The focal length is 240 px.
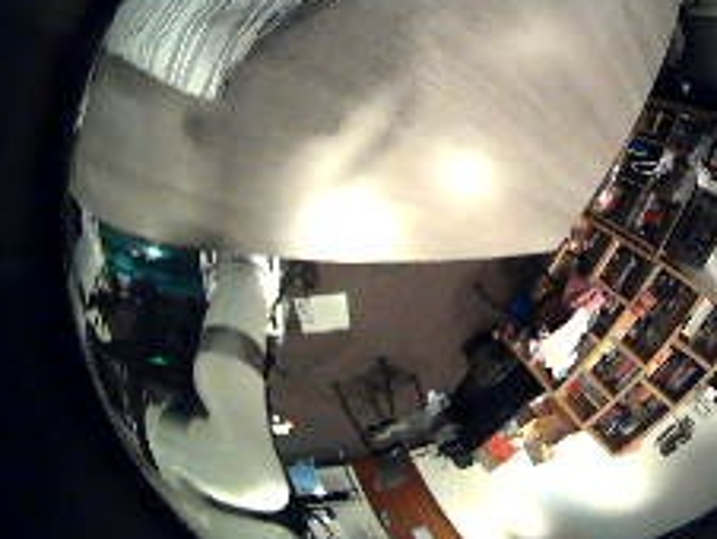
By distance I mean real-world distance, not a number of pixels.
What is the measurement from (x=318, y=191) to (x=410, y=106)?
0.131 m

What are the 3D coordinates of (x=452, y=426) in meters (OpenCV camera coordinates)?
(0.799, 1.773, 2.352)

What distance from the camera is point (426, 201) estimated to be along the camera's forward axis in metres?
0.279

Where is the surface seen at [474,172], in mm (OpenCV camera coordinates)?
(136, -121, 258)

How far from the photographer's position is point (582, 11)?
0.309ft

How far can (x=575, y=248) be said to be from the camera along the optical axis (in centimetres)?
133.8

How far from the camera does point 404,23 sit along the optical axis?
15.6cm

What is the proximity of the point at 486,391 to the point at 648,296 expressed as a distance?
1.832m

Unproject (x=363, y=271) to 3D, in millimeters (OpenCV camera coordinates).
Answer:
(25, 8, 1356)

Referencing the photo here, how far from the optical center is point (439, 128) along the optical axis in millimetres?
223

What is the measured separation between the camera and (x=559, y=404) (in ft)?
4.866

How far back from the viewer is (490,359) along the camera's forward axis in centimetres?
173.8

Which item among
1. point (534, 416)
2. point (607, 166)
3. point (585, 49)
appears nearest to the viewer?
point (585, 49)

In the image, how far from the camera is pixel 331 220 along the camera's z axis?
0.284 meters

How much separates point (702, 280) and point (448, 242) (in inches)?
82.87

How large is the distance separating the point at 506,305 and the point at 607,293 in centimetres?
89.0

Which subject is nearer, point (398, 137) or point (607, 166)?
point (398, 137)

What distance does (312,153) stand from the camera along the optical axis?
0.777ft

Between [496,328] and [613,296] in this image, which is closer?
[613,296]

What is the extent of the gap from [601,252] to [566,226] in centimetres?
174.0

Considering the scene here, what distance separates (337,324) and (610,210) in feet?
7.371

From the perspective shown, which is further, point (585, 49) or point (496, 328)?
point (496, 328)

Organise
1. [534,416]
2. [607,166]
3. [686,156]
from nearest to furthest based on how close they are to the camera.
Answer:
[607,166] → [686,156] → [534,416]
